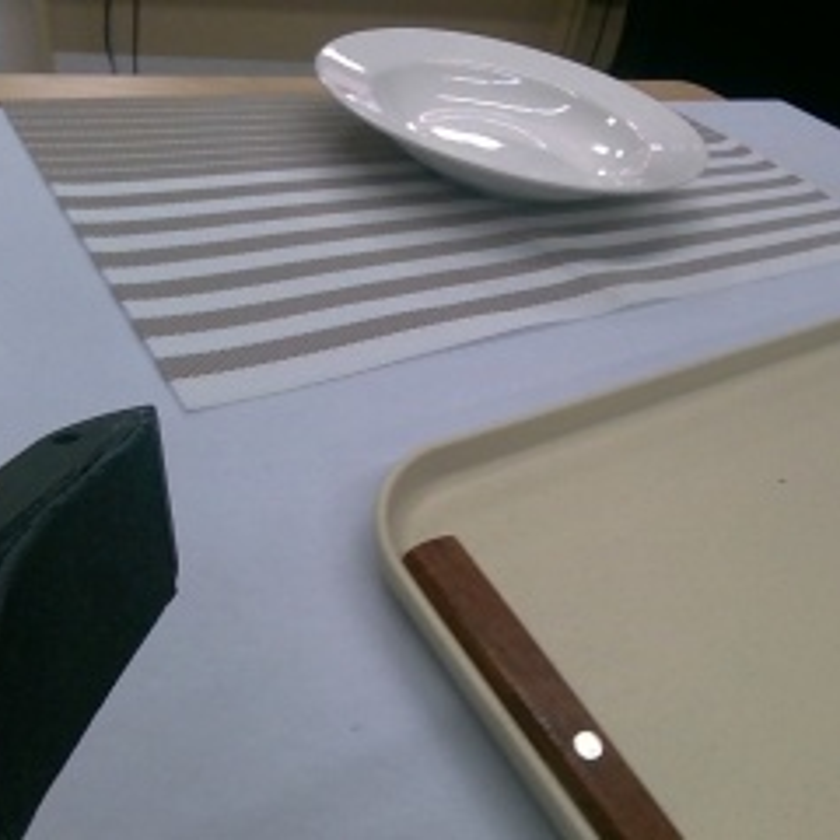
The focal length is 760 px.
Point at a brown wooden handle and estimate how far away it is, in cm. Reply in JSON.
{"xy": [582, 757], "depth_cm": 15.5}
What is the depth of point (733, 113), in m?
0.611
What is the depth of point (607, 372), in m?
0.290
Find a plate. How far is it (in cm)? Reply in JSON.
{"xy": [509, 117], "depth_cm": 46.1}
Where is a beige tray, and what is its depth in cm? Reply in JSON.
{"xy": [684, 516], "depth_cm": 23.3}
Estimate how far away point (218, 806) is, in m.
0.146
